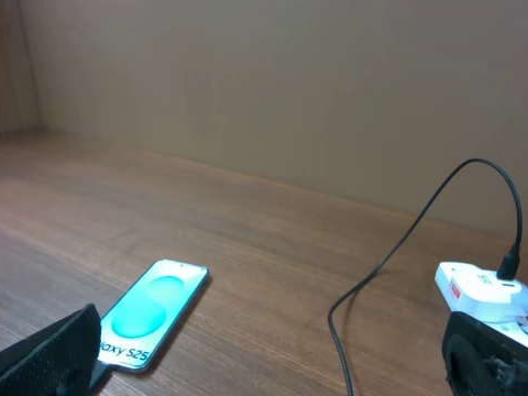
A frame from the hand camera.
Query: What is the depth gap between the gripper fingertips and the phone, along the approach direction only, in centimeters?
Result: 17.8
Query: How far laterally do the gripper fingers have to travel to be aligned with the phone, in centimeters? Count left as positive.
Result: +12.6
